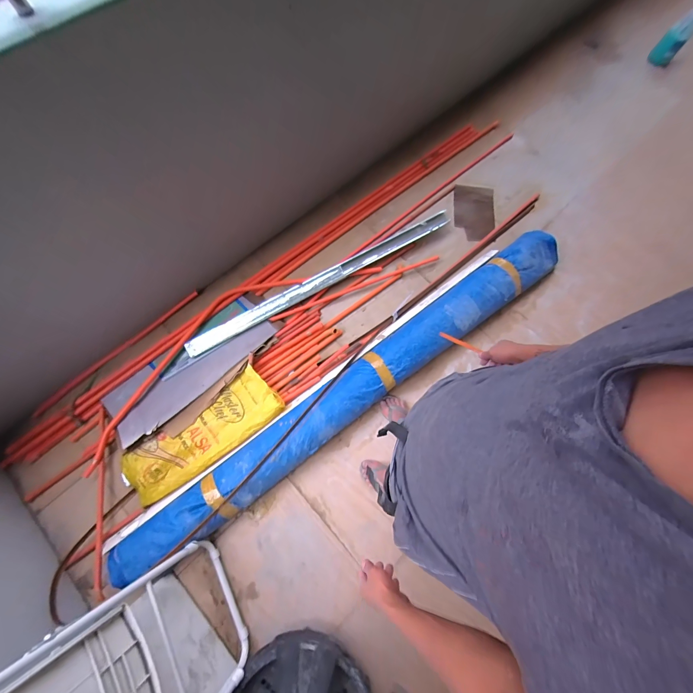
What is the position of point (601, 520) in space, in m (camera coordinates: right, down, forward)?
(0.143, 0.098, 0.168)

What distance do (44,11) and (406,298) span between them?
1.369 meters

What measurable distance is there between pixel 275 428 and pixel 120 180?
113.7cm

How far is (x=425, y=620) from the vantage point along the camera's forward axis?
41.8 cm

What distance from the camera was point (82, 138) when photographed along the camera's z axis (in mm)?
1039

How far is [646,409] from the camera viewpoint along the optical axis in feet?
0.633

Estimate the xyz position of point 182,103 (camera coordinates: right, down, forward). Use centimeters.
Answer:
(-58.1, -86.3, 105.7)

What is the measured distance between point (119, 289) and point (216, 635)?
1466mm

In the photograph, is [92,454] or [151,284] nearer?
[92,454]

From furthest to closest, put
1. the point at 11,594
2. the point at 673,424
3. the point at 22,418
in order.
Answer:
the point at 22,418 > the point at 11,594 > the point at 673,424

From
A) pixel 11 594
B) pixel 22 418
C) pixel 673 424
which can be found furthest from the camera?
pixel 22 418

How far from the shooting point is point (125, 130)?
1.076m

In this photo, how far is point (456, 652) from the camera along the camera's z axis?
34.6cm

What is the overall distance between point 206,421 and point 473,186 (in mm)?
1887

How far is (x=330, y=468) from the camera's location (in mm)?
1295

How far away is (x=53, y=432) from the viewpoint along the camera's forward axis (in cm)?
121.8

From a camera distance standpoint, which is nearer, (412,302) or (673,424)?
(673,424)

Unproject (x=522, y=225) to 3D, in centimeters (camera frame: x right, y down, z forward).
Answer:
(101.8, -69.8, 172.2)

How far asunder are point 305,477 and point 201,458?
0.430 metres

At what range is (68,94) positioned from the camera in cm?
95.5

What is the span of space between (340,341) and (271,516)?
80.8 centimetres

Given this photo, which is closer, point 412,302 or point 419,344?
point 419,344

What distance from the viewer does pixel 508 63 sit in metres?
1.717
